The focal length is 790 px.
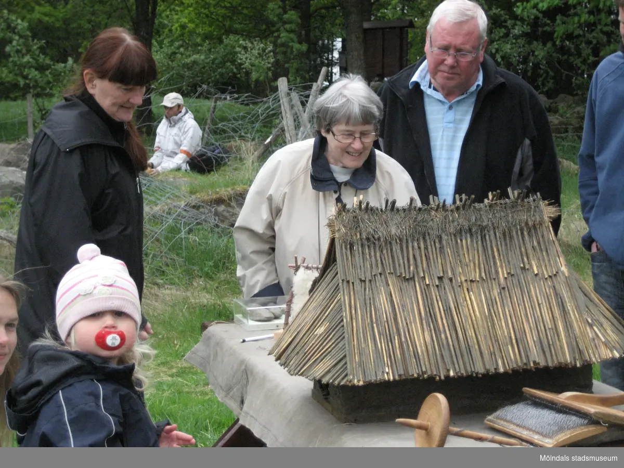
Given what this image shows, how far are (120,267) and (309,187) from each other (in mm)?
1020

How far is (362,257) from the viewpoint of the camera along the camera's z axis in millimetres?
2008

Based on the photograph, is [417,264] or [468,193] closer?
[417,264]

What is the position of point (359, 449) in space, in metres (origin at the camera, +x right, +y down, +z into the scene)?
(0.11, 0.49, 1.80)

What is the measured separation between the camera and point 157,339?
550cm

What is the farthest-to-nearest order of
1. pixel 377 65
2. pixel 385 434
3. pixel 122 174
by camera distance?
pixel 377 65 > pixel 122 174 > pixel 385 434

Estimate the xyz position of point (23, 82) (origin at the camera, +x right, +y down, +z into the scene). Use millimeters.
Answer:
(-5045, -2638, 13812)

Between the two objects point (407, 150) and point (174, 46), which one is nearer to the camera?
point (407, 150)

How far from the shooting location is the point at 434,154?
3.42m

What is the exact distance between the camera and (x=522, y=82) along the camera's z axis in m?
3.48

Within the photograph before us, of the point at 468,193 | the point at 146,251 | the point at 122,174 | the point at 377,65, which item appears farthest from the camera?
the point at 377,65

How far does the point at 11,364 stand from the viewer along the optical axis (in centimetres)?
234

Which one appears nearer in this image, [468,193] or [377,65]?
[468,193]

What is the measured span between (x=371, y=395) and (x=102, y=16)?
1538 cm

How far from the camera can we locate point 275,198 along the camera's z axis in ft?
9.80

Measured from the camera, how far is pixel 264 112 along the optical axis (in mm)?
8812

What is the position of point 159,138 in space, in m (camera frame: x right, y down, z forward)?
(-1.88, -1.17, 9.72)

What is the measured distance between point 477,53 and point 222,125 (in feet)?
23.9

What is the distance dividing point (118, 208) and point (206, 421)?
67.4 inches

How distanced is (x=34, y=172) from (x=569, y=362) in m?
1.85

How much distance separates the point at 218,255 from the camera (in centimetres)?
666

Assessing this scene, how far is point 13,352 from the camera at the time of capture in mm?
2359

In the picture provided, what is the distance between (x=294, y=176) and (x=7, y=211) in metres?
4.34
